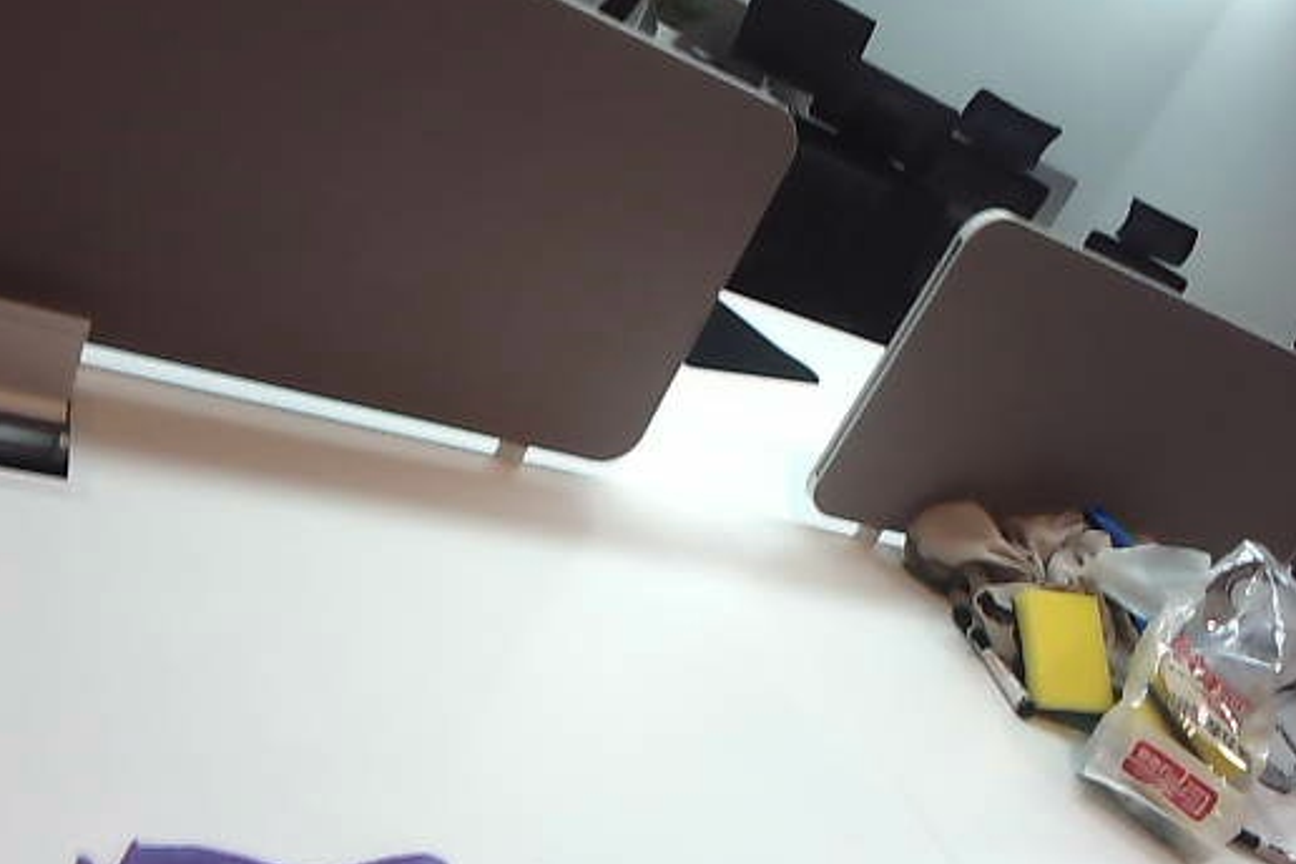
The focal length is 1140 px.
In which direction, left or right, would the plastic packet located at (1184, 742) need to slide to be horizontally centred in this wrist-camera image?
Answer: Left
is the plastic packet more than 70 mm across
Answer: Yes
